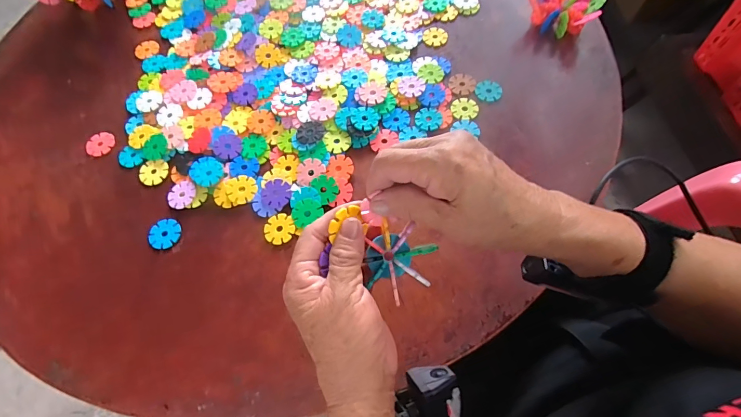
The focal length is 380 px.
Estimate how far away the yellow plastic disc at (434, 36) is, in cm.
50.1
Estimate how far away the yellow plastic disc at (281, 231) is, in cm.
38.7
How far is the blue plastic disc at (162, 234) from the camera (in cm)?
40.0
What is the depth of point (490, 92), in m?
0.454
